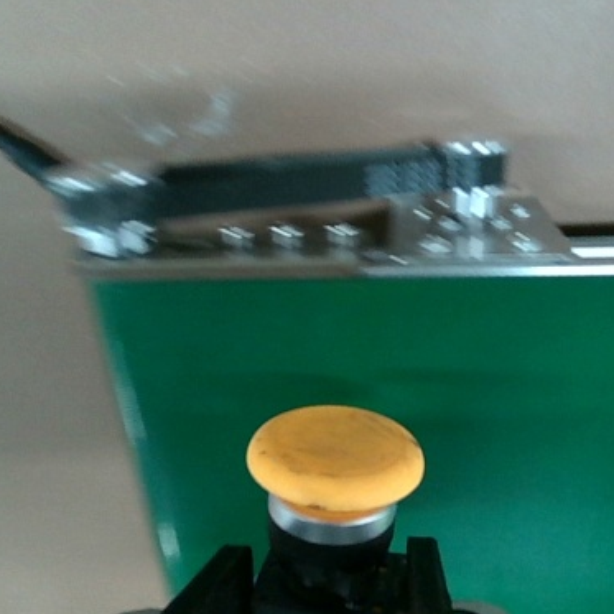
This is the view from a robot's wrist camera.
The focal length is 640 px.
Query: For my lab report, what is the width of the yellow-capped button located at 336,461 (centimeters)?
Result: approx. 4.1 cm
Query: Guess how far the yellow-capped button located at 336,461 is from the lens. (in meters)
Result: approx. 0.146 m
